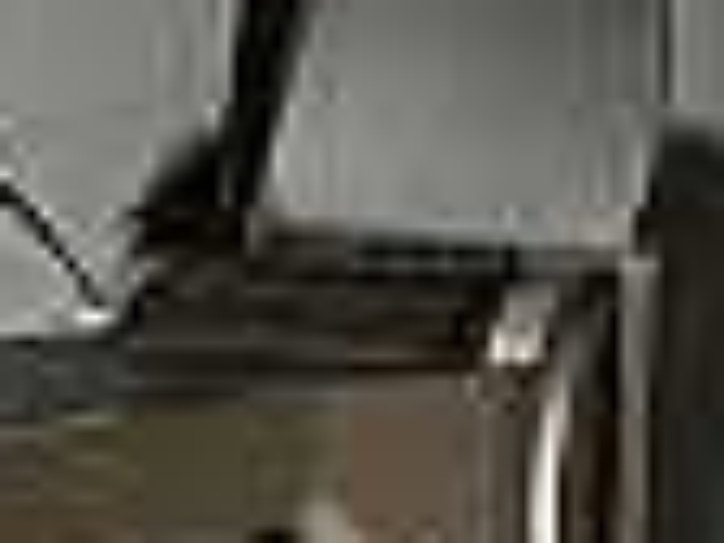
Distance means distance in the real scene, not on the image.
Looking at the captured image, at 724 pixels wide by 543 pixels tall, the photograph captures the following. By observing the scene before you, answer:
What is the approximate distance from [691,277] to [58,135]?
0.29 m

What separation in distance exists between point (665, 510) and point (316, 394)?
0.17 metres

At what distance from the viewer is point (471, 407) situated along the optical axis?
31.3cm

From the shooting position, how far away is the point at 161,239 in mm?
509

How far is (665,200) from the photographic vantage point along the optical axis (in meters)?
0.40

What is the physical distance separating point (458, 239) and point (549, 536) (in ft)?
0.54

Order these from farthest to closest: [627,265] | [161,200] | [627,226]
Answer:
[161,200] > [627,226] > [627,265]

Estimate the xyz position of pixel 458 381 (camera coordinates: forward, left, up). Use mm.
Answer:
(314, -26, -29)

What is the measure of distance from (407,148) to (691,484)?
189mm

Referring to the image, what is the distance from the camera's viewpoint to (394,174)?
1.621 ft

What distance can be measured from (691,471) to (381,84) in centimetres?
21.6

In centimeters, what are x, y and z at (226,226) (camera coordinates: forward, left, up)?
(51.1, 5.4, 2.0)

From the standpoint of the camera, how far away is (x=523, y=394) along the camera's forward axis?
0.33 meters

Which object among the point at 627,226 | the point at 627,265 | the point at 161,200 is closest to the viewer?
the point at 627,265

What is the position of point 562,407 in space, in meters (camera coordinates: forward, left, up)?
(0.337, -0.058, -0.040)

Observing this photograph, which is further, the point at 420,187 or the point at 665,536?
the point at 420,187

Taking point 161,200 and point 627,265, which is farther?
point 161,200

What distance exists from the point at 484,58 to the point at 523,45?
1.8 cm

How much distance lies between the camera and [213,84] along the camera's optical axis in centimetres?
50.8

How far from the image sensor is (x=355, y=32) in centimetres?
51.1

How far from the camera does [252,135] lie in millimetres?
514

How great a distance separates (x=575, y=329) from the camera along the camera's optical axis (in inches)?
13.56
